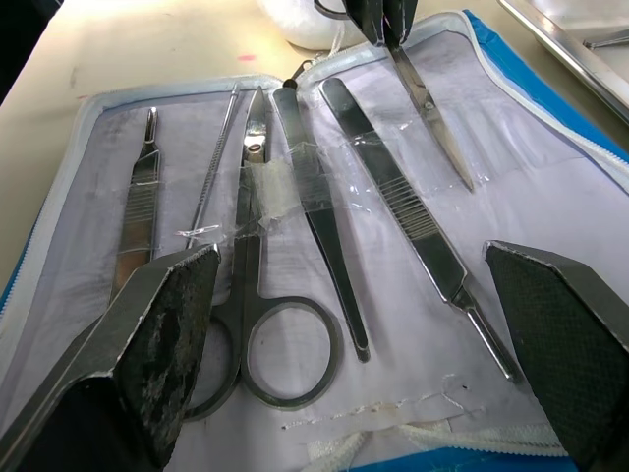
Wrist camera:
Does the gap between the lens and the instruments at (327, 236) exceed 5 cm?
yes
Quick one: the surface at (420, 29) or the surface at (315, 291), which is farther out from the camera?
I'd go with the surface at (420, 29).
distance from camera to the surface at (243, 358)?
The surface at (243, 358) sits about 9.0 cm away.
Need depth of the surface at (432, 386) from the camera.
It's 8.4 cm away.
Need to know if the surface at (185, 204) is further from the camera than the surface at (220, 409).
yes
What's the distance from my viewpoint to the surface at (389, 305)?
Roughly 9.7 cm.
